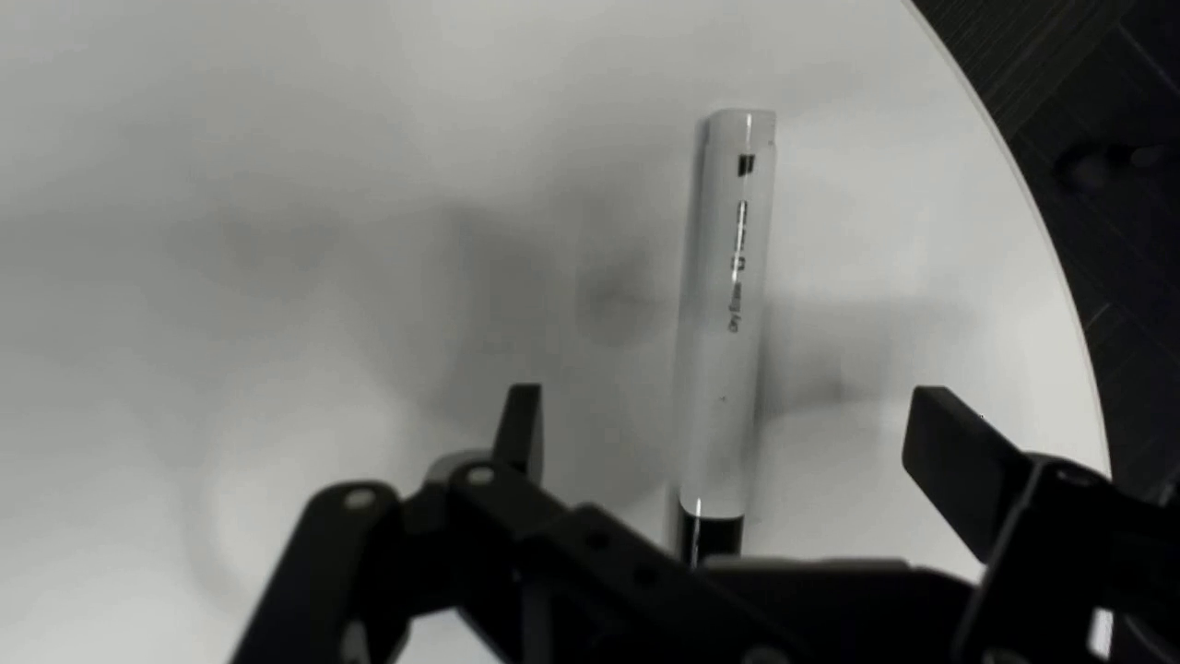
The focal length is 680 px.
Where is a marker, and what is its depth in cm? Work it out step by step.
Location: (719, 330)
Endpoints: (677, 334), (758, 340)
Span in the image = √((758 − 677)² + (340 − 334)²) = 81 px
Physical span ≈ 2.1 cm
Distance from the camera = focal length × physical span / span in the image = 680 × 2.1 / 81 = 17.6 cm
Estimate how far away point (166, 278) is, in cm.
17.3
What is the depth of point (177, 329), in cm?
17.7
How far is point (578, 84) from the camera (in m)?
0.163
